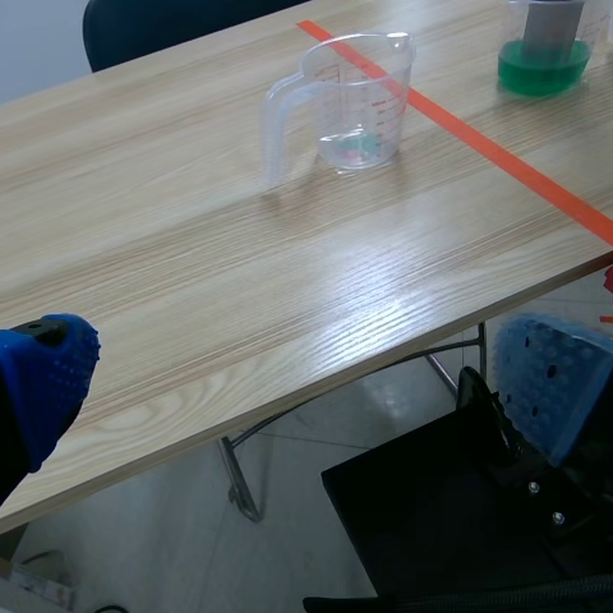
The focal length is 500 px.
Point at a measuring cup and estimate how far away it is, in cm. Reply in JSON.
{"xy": [356, 101], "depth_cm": 38.8}
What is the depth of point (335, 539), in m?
0.94
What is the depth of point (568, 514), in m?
0.43
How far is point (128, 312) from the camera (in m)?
0.38
